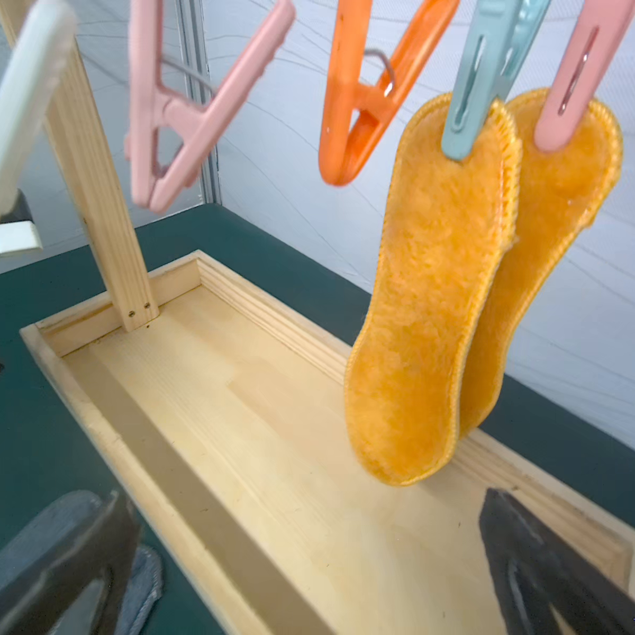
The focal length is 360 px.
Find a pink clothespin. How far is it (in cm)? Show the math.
Pixel: (577, 78)
Endpoints: (561, 61), (601, 80)
Span in pixels = sqrt((601 - 561)**2 + (80 - 61)**2) = 44 px
Physical span ~ 1.4 cm
Distance from the camera = focal length * physical span / span in pixels = 360 * 1.4 / 44 = 11.5 cm
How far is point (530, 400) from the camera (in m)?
0.443
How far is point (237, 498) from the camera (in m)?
0.325
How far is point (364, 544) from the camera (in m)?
0.305
